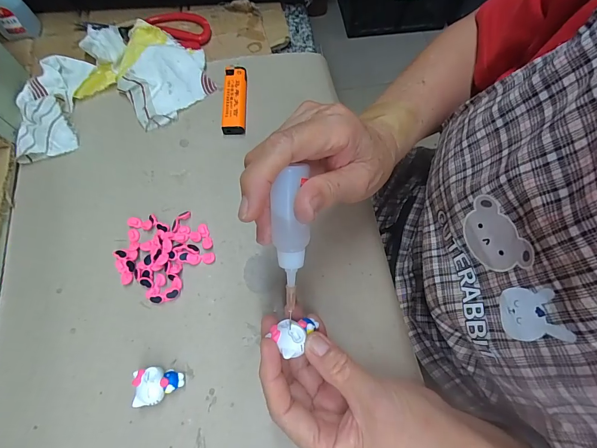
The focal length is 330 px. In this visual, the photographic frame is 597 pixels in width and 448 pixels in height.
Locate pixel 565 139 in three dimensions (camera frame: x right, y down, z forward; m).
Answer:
(0.145, -0.046, 0.179)

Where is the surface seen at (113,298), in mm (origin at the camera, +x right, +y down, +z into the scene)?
(-160, 64, 285)

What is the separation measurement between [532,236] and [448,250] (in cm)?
6.9

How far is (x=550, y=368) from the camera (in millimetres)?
183

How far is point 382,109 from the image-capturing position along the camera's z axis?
0.880 feet

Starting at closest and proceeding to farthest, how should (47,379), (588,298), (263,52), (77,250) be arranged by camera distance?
(588,298) < (47,379) < (77,250) < (263,52)

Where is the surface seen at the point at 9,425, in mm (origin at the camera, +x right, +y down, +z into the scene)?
(-220, 153, 250)

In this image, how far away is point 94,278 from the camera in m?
0.292

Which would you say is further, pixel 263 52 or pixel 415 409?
pixel 263 52

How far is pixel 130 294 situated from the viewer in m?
0.286

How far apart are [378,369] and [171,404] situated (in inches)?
6.44

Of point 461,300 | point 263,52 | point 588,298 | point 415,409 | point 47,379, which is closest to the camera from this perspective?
point 588,298

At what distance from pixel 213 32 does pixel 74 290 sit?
326mm

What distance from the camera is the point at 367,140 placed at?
0.667ft

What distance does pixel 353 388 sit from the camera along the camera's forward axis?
0.197m

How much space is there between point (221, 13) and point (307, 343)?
1.354ft

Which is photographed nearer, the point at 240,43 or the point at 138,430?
the point at 138,430

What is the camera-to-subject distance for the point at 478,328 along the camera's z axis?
0.218m

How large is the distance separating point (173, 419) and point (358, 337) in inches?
6.16

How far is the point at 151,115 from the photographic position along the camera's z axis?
0.340 m

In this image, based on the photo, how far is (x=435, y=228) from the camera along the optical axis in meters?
0.272

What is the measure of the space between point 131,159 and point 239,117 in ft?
0.389
